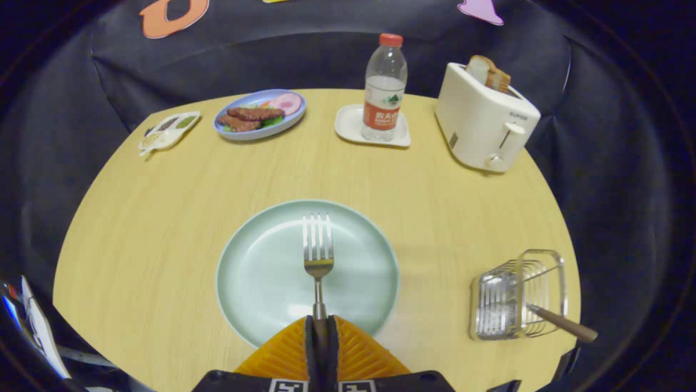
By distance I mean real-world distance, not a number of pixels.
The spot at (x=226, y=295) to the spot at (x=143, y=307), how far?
The distance is about 15.8 cm.
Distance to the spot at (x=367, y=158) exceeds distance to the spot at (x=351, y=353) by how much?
by 30.4 cm
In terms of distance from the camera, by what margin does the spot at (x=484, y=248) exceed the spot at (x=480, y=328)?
The gap is 9.1 cm.
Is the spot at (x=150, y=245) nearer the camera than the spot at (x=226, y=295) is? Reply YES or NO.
NO
